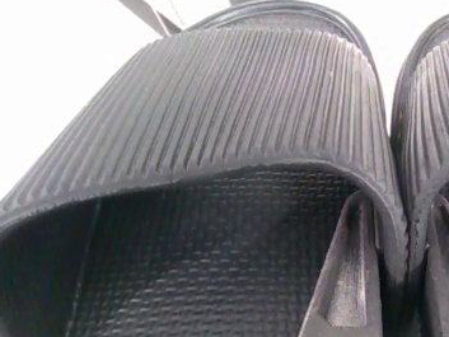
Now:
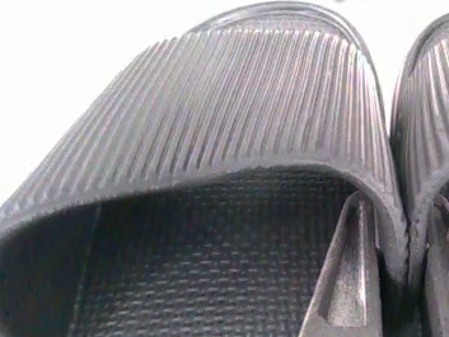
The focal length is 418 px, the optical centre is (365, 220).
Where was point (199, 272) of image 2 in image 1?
moved
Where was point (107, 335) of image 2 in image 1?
moved
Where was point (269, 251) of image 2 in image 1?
moved
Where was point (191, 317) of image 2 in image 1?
moved
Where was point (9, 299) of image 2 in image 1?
on the gripper
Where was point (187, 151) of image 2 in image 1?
moved
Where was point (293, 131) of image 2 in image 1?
moved
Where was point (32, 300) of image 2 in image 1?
on the gripper
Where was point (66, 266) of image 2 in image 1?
on the gripper
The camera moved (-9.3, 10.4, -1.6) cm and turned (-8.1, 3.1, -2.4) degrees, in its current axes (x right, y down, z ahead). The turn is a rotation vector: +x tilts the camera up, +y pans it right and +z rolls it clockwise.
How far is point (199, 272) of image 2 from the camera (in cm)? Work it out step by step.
Match in image 1: it moved, so can't triangulate
Estimated depth ~ 11.2 cm
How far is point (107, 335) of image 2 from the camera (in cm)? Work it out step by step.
Match in image 1: it moved, so can't triangulate
Estimated depth ~ 10.3 cm
